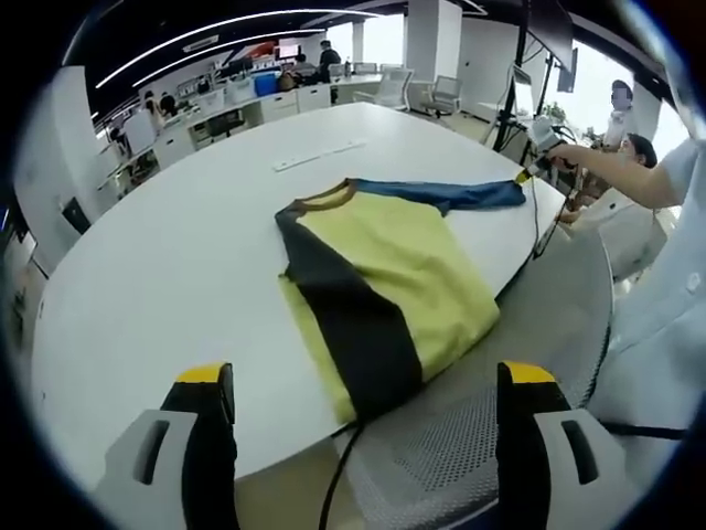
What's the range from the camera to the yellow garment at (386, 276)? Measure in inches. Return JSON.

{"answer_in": 13.0}

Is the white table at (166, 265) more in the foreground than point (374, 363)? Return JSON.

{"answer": false}

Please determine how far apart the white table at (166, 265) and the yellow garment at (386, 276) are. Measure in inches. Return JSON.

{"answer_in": 17.7}

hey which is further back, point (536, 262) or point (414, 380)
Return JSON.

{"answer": "point (536, 262)"}

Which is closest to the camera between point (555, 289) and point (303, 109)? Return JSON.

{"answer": "point (555, 289)"}

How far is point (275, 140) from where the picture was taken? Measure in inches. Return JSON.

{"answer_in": 28.9}

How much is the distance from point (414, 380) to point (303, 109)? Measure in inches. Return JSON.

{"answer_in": 103.8}

